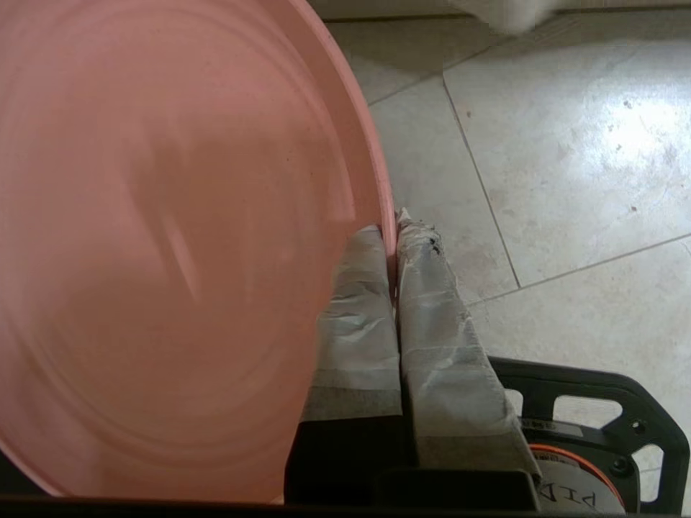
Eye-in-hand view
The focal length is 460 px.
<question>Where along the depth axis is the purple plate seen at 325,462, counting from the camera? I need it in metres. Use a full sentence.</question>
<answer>This photo doesn't show any purple plate.</answer>
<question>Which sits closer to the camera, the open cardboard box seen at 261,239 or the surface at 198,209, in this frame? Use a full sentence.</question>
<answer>No open cardboard box in view, so I can't say.</answer>
<question>Does this frame include the floor?</question>
<answer>yes</answer>
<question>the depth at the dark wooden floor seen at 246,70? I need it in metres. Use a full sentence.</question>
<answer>The camera can't see the dark wooden floor from here.</answer>
